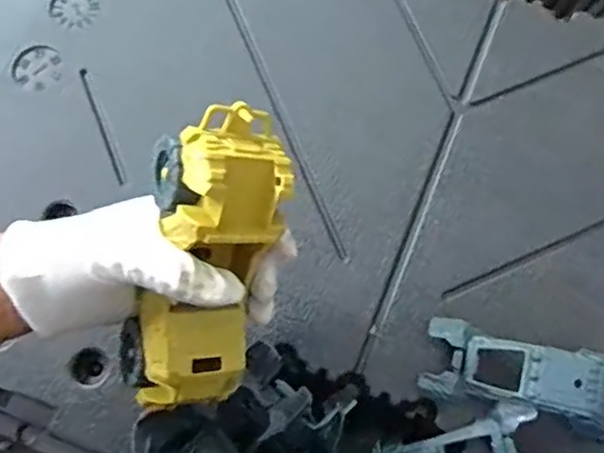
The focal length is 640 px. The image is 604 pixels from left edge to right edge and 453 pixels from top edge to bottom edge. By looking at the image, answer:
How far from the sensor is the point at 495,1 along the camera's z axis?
1.720 ft

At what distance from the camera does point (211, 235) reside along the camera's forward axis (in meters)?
0.324

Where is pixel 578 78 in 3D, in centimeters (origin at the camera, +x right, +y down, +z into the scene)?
(22.6, -12.2, 49.7)

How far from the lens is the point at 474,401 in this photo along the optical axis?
1.438 ft

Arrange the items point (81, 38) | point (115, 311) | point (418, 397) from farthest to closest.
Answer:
point (81, 38) → point (418, 397) → point (115, 311)

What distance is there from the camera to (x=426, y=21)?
52.7 cm

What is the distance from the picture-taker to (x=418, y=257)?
18.74 inches

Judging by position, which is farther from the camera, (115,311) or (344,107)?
(344,107)

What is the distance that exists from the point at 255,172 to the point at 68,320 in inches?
5.25

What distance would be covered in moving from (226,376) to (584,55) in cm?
38.0

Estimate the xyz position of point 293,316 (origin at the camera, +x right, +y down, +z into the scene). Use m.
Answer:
(-0.005, 0.065, 0.474)

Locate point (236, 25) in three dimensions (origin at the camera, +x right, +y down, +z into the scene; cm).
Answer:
(-5.3, -16.9, 55.2)

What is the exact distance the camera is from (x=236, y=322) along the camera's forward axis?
380mm

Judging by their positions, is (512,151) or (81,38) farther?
(81,38)

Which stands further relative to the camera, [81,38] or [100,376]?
[81,38]

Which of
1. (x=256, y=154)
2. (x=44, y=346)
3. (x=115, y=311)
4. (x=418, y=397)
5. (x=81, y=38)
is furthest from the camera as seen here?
(x=81, y=38)

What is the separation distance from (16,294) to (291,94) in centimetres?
26.7

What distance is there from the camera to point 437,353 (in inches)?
17.85

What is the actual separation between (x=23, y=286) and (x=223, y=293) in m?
0.098

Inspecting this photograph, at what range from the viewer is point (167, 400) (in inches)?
14.61

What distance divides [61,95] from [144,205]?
224 mm

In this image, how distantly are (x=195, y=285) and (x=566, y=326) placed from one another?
27.8cm

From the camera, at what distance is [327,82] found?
0.529m
